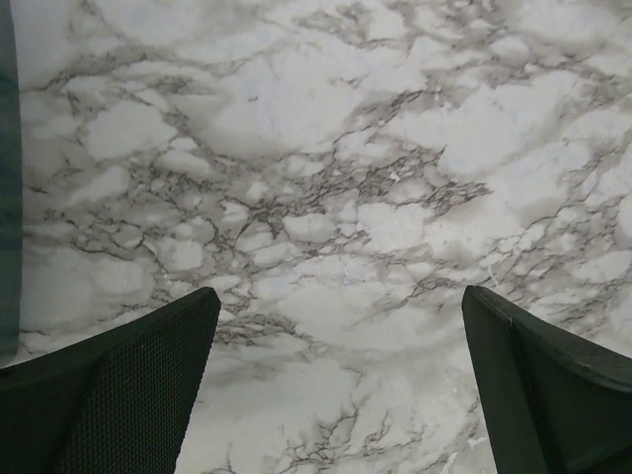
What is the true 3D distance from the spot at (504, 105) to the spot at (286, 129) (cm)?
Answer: 20.6cm
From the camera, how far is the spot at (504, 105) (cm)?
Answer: 38.3cm
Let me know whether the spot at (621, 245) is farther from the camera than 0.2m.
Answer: yes
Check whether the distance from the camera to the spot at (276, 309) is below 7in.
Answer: no
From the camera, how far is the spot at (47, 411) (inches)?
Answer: 2.9in
